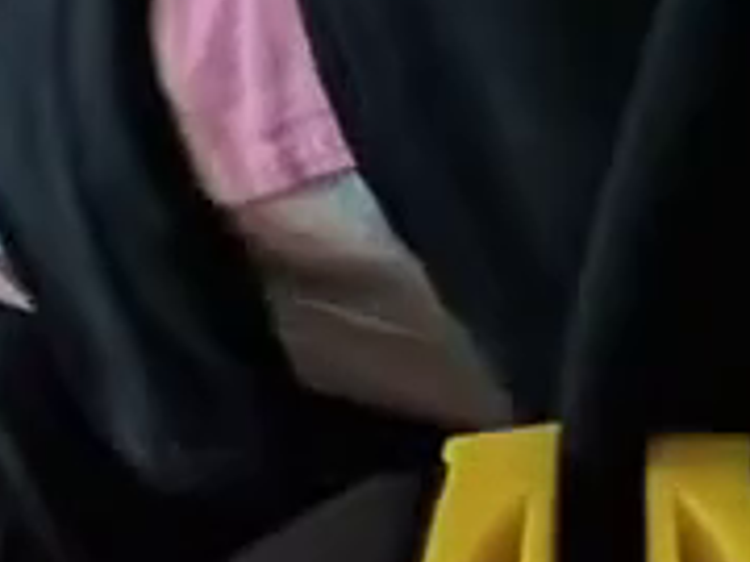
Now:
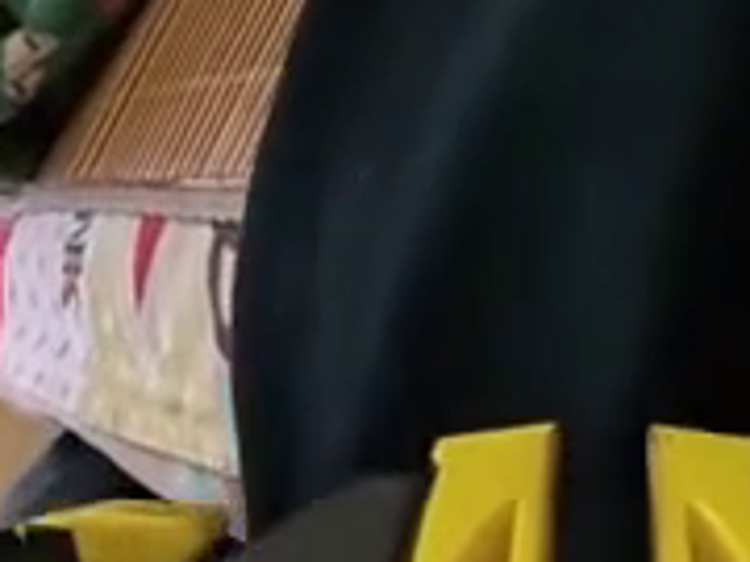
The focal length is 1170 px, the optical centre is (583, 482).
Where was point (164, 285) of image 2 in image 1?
out of view
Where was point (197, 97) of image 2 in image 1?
out of view
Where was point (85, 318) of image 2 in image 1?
out of view
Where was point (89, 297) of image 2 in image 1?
out of view
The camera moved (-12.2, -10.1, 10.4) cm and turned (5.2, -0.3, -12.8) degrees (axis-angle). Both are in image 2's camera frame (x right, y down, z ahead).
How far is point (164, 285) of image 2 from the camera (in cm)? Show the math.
Match in image 1: out of view, so can't triangulate
Estimated depth ≈ 36.4 cm
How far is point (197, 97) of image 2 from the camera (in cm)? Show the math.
Match in image 1: out of view, so can't triangulate
Estimated depth ≈ 38.0 cm
